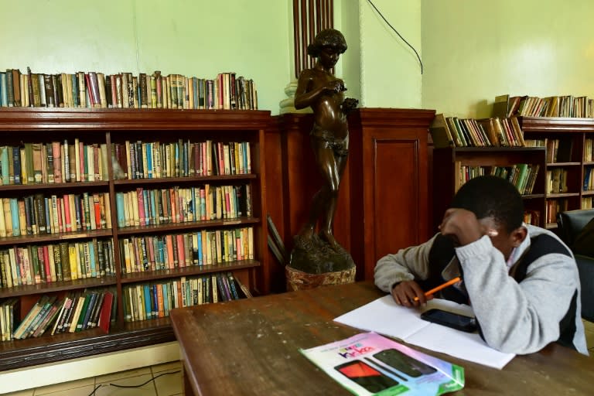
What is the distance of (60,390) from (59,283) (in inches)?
21.8

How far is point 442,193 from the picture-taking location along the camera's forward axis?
3.25 meters

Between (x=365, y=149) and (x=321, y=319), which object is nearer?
(x=321, y=319)

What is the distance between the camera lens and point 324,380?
0.71m

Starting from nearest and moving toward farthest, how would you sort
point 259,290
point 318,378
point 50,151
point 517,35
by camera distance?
point 318,378
point 50,151
point 259,290
point 517,35

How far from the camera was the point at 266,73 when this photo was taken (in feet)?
10.0

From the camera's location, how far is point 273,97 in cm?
310

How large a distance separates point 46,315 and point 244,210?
4.12 feet

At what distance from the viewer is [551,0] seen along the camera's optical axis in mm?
4148

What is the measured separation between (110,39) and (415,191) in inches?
91.0

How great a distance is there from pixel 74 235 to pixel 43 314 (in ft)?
1.54

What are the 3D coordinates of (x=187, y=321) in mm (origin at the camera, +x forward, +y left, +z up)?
(1026, 269, -304)

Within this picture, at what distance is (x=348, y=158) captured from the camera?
2982 mm

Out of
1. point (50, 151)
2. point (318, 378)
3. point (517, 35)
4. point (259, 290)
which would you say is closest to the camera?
point (318, 378)

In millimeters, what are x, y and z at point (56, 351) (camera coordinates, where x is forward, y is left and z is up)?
(2152, 1243, -792)

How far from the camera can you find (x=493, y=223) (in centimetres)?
87

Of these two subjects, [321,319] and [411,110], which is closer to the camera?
[321,319]

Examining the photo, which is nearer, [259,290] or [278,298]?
[278,298]

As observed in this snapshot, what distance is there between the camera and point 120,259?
2.41 metres

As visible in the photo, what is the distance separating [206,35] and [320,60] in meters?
0.87

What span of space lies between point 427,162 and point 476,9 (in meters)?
1.65

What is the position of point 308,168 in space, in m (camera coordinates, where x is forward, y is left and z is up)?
(3.01, -0.08, 0.21)

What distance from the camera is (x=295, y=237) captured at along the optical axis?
2674 mm
